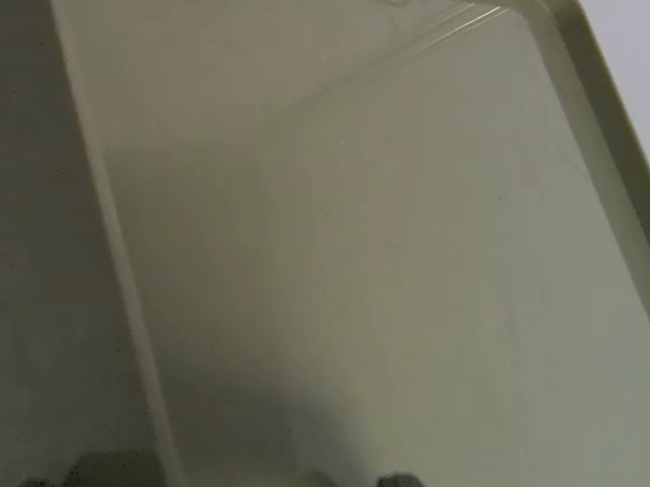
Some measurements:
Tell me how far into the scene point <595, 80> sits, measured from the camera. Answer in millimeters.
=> 210 mm
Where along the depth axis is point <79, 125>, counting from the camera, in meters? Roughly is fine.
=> 0.07 m
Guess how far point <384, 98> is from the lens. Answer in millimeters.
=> 139 mm
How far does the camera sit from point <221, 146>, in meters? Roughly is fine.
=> 0.10 m
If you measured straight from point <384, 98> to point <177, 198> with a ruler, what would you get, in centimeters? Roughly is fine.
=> 6 cm
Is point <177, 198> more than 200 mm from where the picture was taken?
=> No
